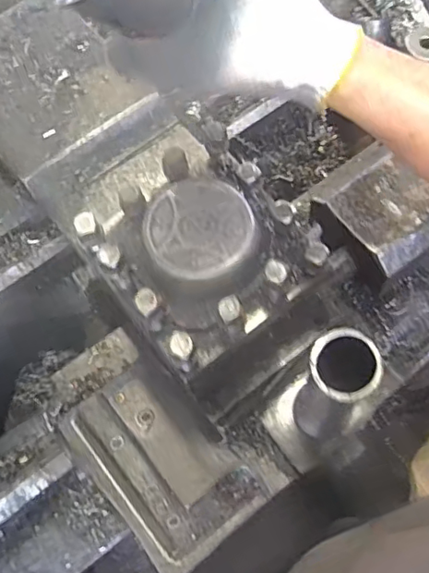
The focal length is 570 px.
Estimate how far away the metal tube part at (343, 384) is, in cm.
49.7
